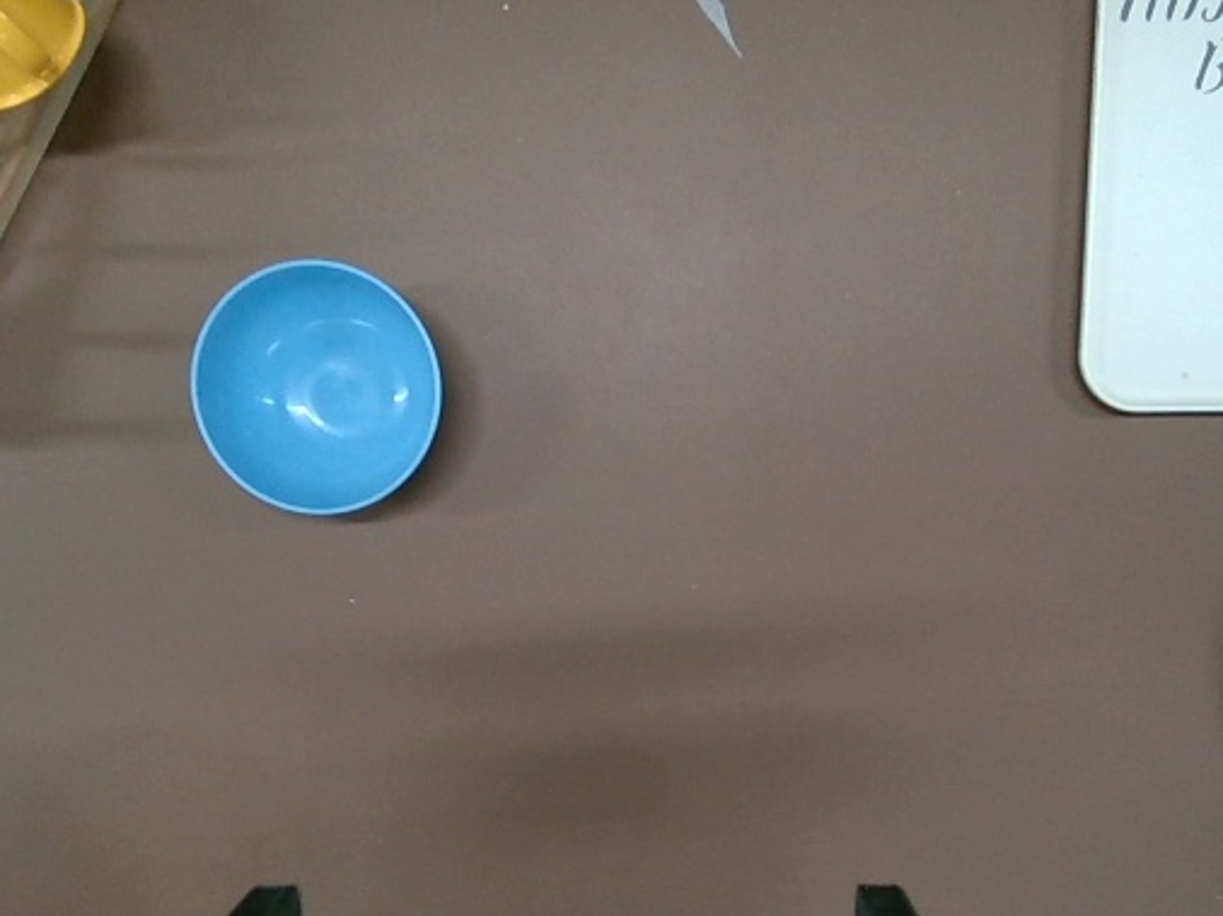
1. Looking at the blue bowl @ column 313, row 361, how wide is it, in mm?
Around 129 mm, I'd say.
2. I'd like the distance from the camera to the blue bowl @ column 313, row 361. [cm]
Estimated at 52.8 cm.
